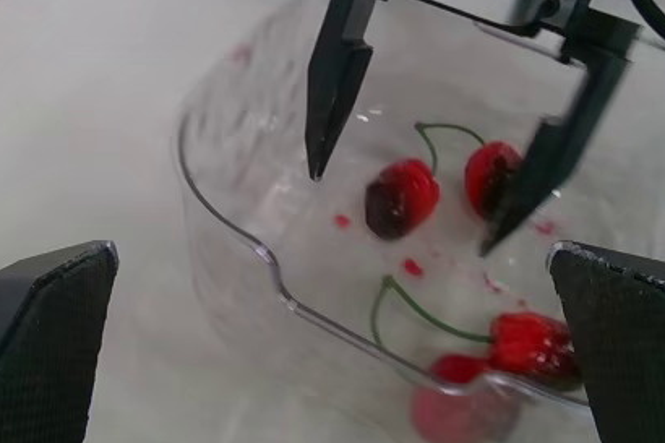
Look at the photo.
1. What's the grasp width for the cherry at (403, 197)?
A: 0.5 in
B: 0.2 in
C: 1.2 in
C: 1.2 in
2. Estimate how far from the lens the cherry at (403, 197) is.
A: 9.3 in
B: 6.4 in
A: 9.3 in
3. If I drew a straight line from the green stem at (390, 286) to the cherry at (403, 197), how long would it be?
A: 1.3 in
B: 0.7 in
A: 1.3 in
